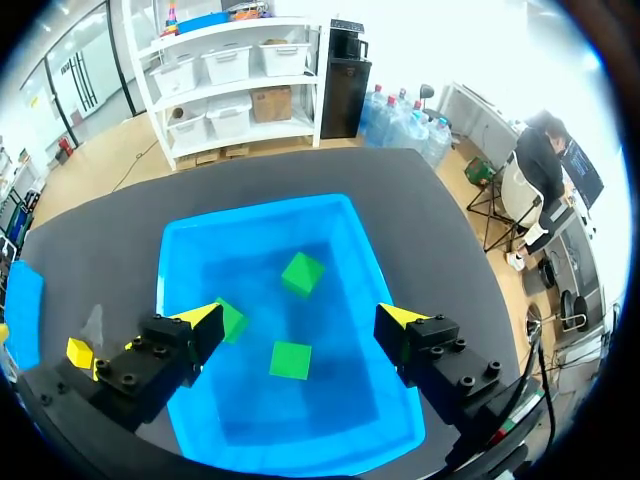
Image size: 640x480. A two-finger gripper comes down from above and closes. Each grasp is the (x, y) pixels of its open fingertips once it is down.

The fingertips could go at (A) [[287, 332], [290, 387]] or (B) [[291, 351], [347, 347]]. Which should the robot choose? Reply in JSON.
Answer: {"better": "A", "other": "finger_hits_object"}

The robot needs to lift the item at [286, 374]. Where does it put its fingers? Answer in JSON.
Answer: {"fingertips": [[263, 357], [321, 361]]}

